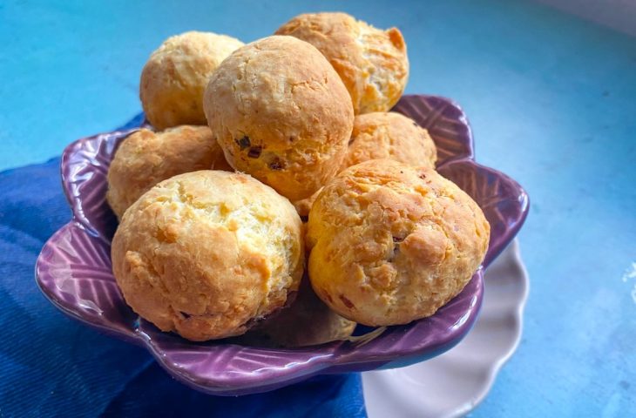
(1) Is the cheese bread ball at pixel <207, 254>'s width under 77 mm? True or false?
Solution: true
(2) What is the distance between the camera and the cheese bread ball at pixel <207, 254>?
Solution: 27.3 cm
